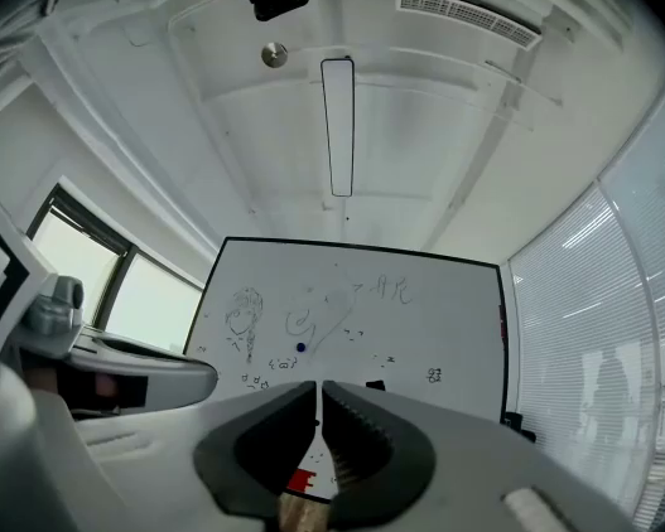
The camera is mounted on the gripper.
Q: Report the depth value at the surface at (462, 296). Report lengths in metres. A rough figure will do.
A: It's about 0.62 m away.
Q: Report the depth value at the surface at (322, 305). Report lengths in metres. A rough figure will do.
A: It's about 0.65 m away.
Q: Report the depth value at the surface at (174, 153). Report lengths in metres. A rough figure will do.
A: It's about 1.55 m away.
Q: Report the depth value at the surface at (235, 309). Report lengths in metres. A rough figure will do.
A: It's about 0.67 m away.
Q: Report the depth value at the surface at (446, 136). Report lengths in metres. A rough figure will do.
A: It's about 1.78 m away.
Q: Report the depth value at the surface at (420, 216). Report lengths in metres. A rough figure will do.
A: It's about 2.90 m away.
